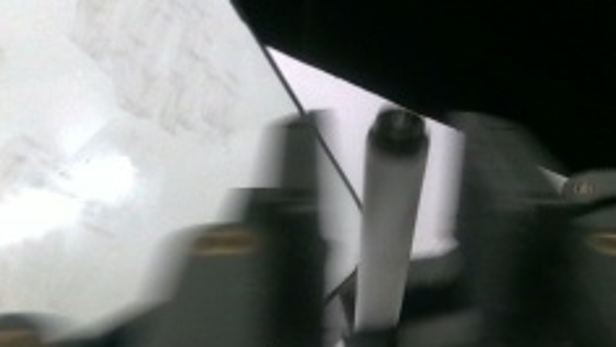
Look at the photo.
Question: Out of point (395, 337) and point (304, 87), which is closer in?
Answer: That's point (395, 337).

Question: i need the depth for point (452, 285)
Give it in m. Round it.
Answer: Close to 0.14 meters.

Question: Which one's further back, point (147, 40) or point (424, 272)?
Answer: Point (147, 40).

Question: Does the camera see point (614, 178) at a greater distance than point (170, 1)?
Answer: No.

Question: What's the straight distance from point (395, 337) over to point (147, 40) (m)? Round it.
Answer: Close to 0.19 meters.

Question: Estimate the real-world distance between point (304, 87) and point (614, 178). Give it in m. Round it.
Answer: 0.38 meters or so.

